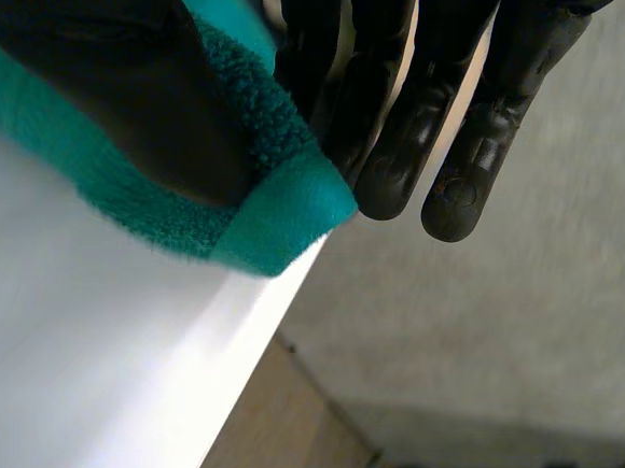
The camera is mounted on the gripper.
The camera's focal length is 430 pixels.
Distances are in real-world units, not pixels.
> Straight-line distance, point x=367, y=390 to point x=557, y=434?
48.8 cm
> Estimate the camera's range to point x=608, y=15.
53.8 cm
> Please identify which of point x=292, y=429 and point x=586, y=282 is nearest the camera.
point x=586, y=282
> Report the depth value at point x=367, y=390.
121.8 cm
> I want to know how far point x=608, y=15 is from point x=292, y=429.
112.9 cm
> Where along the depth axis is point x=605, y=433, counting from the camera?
98.7 cm
